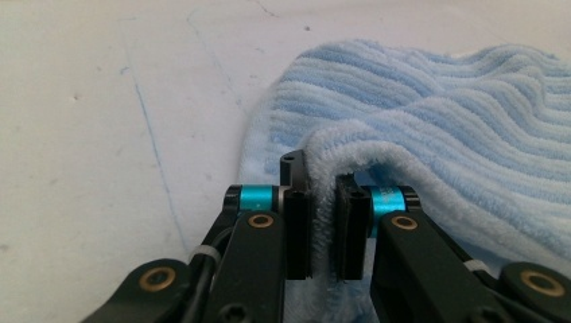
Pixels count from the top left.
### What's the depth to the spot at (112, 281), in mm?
109

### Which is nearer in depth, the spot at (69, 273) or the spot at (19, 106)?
spot at (69, 273)

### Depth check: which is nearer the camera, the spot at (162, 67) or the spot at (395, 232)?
spot at (395, 232)

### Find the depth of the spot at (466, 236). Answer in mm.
118

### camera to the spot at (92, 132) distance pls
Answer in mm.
153

